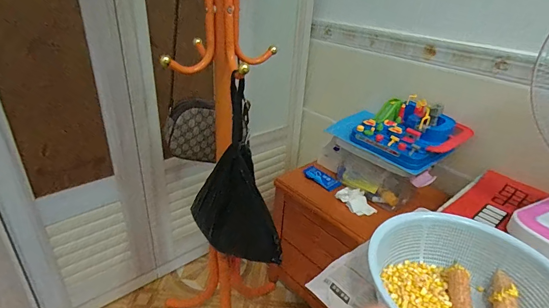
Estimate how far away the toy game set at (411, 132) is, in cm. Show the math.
Opposite edges: (350, 138), (473, 132)
True size: about 35.8 cm
Size in the image = sqrt((473 - 350)^2 + (138 - 132)^2) = 123 px
Focal length: about 330 px
Distance from the camera = focal length * true size / size in the image = 330 * 35.8 / 123 = 96.0 cm
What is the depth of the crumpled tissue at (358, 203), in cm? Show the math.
Opposite edges: (342, 188), (371, 214)
True size: about 11.7 cm
Size in the image = sqrt((371 - 342)^2 + (214 - 188)^2) = 39 px
Distance from the camera = focal length * true size / size in the image = 330 * 11.7 / 39 = 99.0 cm
